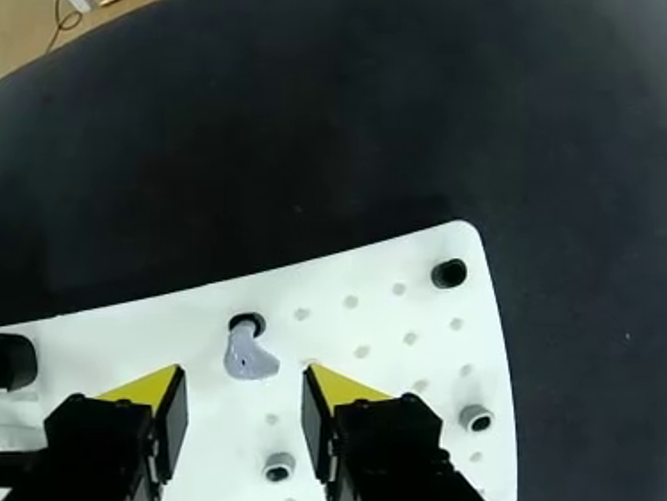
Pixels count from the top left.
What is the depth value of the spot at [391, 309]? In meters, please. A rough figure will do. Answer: 0.15m
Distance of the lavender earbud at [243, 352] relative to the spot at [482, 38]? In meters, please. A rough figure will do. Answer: 0.19m
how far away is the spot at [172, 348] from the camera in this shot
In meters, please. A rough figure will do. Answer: 0.14m
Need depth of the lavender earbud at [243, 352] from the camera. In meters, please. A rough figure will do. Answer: 0.12m
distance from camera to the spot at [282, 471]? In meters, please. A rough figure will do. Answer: 0.13m
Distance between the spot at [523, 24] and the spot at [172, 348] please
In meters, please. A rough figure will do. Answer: 0.26m
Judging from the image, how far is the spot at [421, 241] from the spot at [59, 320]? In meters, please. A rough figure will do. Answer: 0.17m
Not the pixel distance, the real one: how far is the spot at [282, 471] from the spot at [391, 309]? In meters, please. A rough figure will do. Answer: 0.08m
